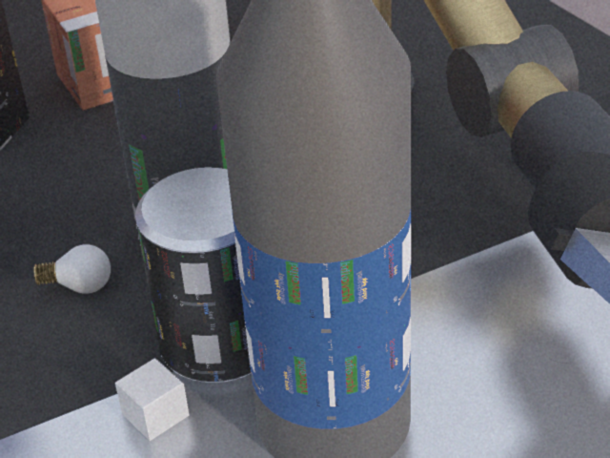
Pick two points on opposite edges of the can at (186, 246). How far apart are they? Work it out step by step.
Physical span ≈ 12.4 cm
Opposite edges: (178, 173), (203, 381)
Span in the image = √((203 − 178)² + (381 − 173)²) = 209 px
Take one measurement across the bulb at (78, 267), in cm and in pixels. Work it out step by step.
Physical span ≈ 4.4 cm
Opposite edges: (45, 262), (109, 273)
Span in the image = √((109 − 45)² + (273 − 262)²) = 65 px
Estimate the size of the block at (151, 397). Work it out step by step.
Physical span ≈ 3.8 cm
Opposite edges: (134, 371), (171, 427)
Span in the image = √((171 − 134)² + (427 − 371)²) = 67 px
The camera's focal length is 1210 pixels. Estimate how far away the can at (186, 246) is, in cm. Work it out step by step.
Depth = focal length × physical span ÷ span in the image = 1210 × 12.4 ÷ 209 = 71.8 cm
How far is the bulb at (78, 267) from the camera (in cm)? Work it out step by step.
Depth = focal length × physical span ÷ span in the image = 1210 × 4.4 ÷ 65 = 81.9 cm
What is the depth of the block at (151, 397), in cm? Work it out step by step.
Depth = focal length × physical span ÷ span in the image = 1210 × 3.8 ÷ 67 = 68.6 cm
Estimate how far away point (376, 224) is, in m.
0.56
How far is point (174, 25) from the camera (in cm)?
68.6
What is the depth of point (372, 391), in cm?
62.5
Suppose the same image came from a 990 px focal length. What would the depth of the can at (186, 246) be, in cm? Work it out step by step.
Depth = focal length × physical span ÷ span in the image = 990 × 12.4 ÷ 209 = 58.7 cm
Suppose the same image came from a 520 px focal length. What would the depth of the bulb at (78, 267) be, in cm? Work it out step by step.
Depth = focal length × physical span ÷ span in the image = 520 × 4.4 ÷ 65 = 35.2 cm
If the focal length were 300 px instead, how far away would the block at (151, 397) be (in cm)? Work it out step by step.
Depth = focal length × physical span ÷ span in the image = 300 × 3.8 ÷ 67 = 17.0 cm
